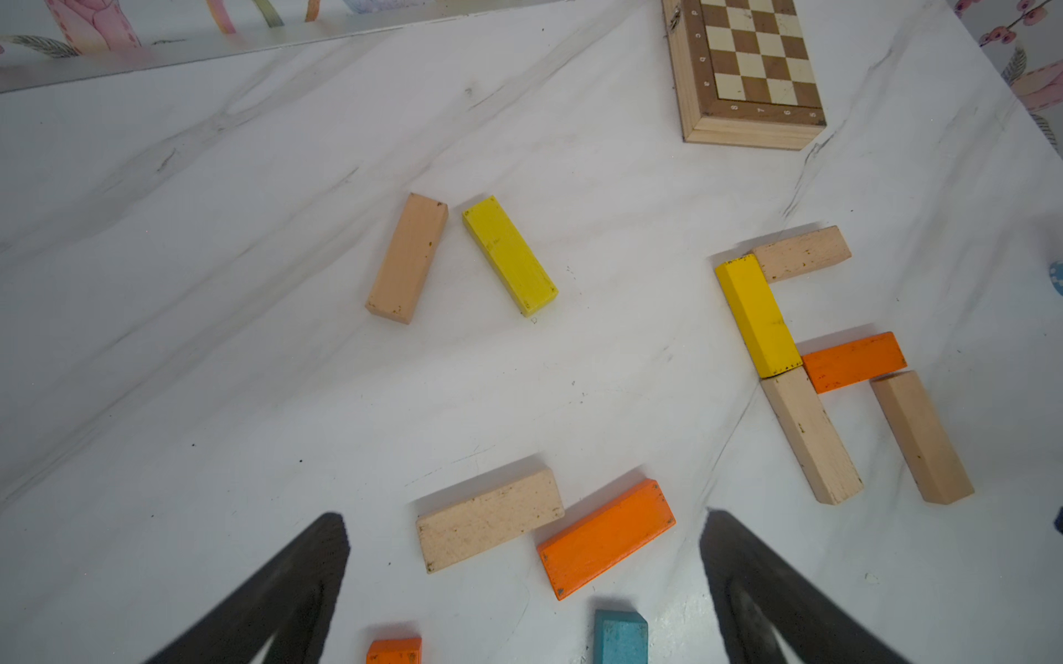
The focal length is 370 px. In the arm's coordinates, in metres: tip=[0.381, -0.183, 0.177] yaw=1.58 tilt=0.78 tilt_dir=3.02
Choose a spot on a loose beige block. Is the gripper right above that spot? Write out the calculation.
Loose beige block: pixel (488, 521)
Spot straight below the gripper: (496, 481)
Offset right in the image ≈ -0.005 m
Offset up in the image ≈ -0.020 m
Image right, in the arm's axes = (cos(yaw), sin(yaw)) = (cos(1.58), sin(1.58)) = (-0.009, 1.000)
Image up, in the arm's axes = (-sin(yaw), cos(yaw)) = (-1.000, -0.009)
Move = offset right × image right + offset up × image up = -0.005 × (-0.009, 1.000) + (-0.020) × (-1.000, -0.009) = (0.020, -0.005) m
Goal = tip + move = (0.381, -0.183) + (0.020, -0.005) = (0.401, -0.188) m
Length of the move = √(0.020² + (-0.005)²) = 0.021 m
Lined up (within 0.02 m)? 0.021 ≥ 0.02, so no
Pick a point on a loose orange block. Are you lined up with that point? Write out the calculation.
Loose orange block: pixel (607, 538)
Spot straight below the gripper: (496, 481)
Offset right in the image ≈ 0.070 m
Offset up in the image ≈ -0.032 m
Image right, in the arm's axes = (cos(yaw), sin(yaw)) = (cos(1.58), sin(1.58)) = (-0.009, 1.000)
Image up, in the arm's axes = (-sin(yaw), cos(yaw)) = (-1.000, -0.009)
Move = offset right × image right + offset up × image up = 0.070 × (-0.009, 1.000) + (-0.032) × (-1.000, -0.009) = (0.031, 0.070) m
Goal = tip + move = (0.381, -0.183) + (0.031, 0.070) = (0.412, -0.113) m
Length of the move = √(0.031² + 0.070²) = 0.077 m
Lined up (within 0.02 m)? 0.077 ≥ 0.02, so no
